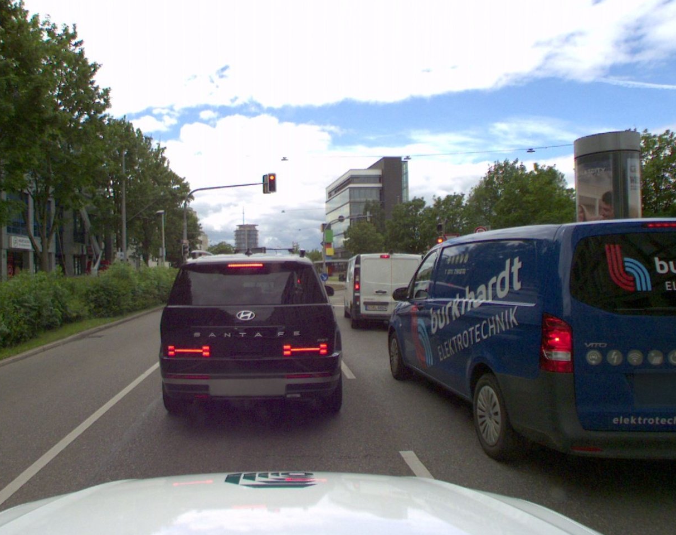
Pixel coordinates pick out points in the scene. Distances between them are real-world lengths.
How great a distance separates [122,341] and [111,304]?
17.4 feet

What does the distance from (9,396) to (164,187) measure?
44.6m

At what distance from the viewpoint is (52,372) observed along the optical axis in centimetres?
825

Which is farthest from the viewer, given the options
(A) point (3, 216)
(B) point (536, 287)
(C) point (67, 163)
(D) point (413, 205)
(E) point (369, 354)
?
(D) point (413, 205)

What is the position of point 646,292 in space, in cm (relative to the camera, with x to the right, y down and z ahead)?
(189, 15, 370)

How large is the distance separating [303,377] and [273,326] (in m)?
0.56

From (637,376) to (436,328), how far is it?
2.34 metres

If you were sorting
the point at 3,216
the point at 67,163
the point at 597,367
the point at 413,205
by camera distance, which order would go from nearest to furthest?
1. the point at 597,367
2. the point at 3,216
3. the point at 67,163
4. the point at 413,205

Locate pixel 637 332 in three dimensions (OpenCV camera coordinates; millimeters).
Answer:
(1830, 398, 3688)

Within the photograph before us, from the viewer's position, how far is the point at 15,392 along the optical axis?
6.80m

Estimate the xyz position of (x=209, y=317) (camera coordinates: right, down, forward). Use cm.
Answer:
(-122, 46, 492)

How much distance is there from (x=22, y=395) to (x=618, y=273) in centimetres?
671

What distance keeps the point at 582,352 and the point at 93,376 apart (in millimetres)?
6764

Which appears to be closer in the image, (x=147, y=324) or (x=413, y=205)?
(x=147, y=324)

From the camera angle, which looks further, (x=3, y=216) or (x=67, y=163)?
(x=67, y=163)

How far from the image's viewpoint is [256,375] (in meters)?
5.04

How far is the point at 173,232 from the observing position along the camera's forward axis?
59133 millimetres

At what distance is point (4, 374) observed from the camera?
830cm

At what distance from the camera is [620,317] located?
3.69 metres

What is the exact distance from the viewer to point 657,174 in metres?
35.5

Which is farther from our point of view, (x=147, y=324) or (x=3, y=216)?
(x=3, y=216)

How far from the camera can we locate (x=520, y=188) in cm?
4837

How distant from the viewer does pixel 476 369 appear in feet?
16.0
